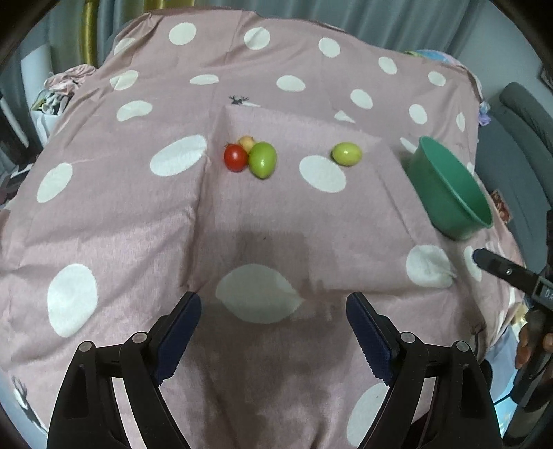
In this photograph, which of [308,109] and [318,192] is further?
[308,109]

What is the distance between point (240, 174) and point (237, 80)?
334 millimetres

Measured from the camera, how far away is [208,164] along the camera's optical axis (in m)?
0.199

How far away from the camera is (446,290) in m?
0.172

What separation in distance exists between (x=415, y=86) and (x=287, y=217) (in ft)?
2.174

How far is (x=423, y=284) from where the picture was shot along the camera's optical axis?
0.190 metres

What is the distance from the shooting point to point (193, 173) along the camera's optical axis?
0.188 metres

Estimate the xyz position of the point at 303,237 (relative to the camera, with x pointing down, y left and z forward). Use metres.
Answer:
(0.002, -0.029, 0.211)

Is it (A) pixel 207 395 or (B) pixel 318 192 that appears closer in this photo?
(A) pixel 207 395

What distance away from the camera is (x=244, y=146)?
0.235m

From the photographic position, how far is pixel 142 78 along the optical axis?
12.43 inches

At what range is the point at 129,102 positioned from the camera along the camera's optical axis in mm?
273

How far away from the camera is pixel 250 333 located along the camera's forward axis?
0.419 ft

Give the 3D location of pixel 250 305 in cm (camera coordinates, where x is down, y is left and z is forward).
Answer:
(4.6, 1.6, 13.5)

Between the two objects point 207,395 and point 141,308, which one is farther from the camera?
point 141,308

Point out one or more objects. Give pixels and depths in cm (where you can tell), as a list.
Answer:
- small yellowish fruit [246, 142]: 23.8 cm
- single yellow-green fruit [346, 154]: 27.3 cm
- bowl [449, 193]: 21.8 cm
- green fruit [263, 160]: 22.0 cm
- red tomato [236, 157]: 22.0 cm
- grey sofa [518, 145]

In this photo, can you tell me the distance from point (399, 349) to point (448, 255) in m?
0.288

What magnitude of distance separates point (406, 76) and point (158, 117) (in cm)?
69.9
